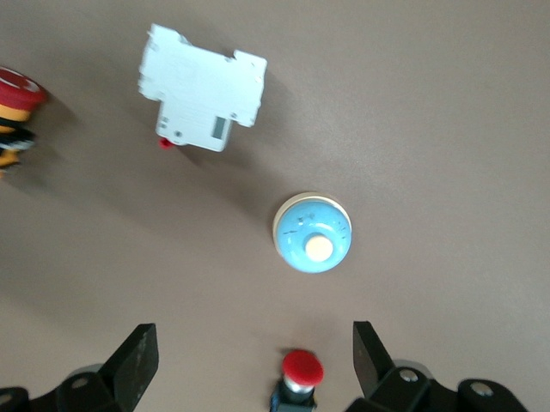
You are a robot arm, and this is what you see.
Tell me the along-axis distance from the gripper's tips to the small red push button near (301, 373). [m] Answer: 0.12
what correction lines the end effector up with the small red push button near (301, 373)? horizontal and vertical
[m] Use signs: + is right and up. Answer: 0.03, -0.10
